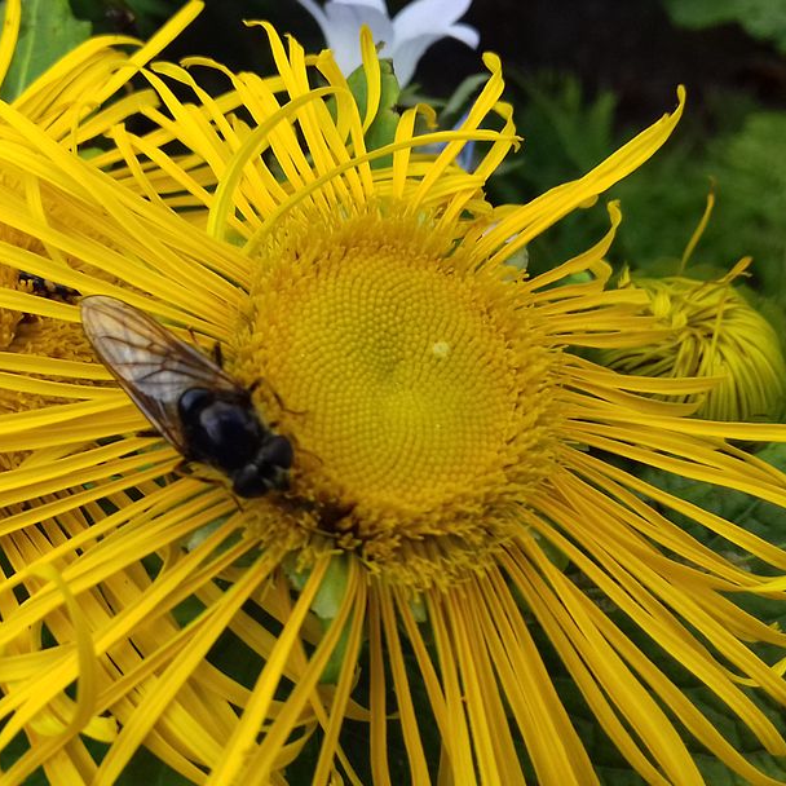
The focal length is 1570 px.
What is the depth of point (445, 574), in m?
0.103
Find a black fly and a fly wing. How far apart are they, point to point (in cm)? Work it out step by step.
Black fly: at (188, 398), depth ≈ 9.8 cm
Fly wing: at (150, 362), depth ≈ 9.8 cm
Difference across the image ≈ 0.3 cm
Depth difference = 9.8 − 9.8 = 0.0 cm
Distance = √(difference across the image² + depth difference²) = √(0.3² + 0.0²) = 0.3 cm
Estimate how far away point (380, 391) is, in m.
0.105
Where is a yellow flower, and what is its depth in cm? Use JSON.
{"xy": [711, 348], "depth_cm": 11.8}
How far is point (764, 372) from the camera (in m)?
0.119
